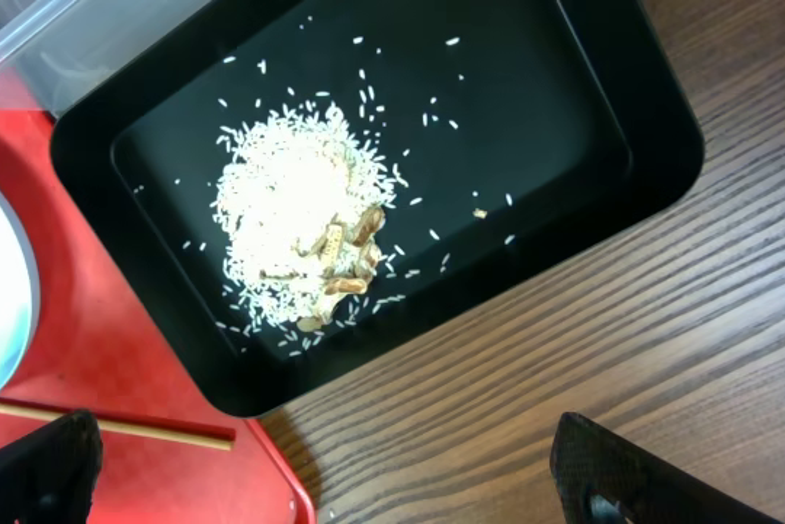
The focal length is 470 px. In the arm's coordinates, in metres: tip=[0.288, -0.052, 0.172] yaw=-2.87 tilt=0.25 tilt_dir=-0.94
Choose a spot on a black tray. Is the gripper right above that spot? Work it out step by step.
Black tray: at (577, 137)
Where the gripper would land: (355, 262)
Gap right in the image ~ 0.115 m
Gap up in the image ~ 0.069 m
Image right, in the arm's axes = (cos(yaw), sin(yaw)) = (cos(-2.87), sin(-2.87)) = (-0.963, -0.268)
Image up, in the arm's axes = (-sin(yaw), cos(yaw)) = (0.268, -0.963)
Move = gap right * image right + gap up * image up = 0.115 * (-0.963, -0.268) + 0.069 * (0.268, -0.963) = (-0.092, -0.097) m
New position = tip + move = (0.288, -0.052) + (-0.092, -0.097) = (0.196, -0.149) m
Distance to move = sqrt((-0.092)**2 + (-0.097)**2) = 0.134 m
Lined up (within 0.02 m)? 0.134 >= 0.02, so no
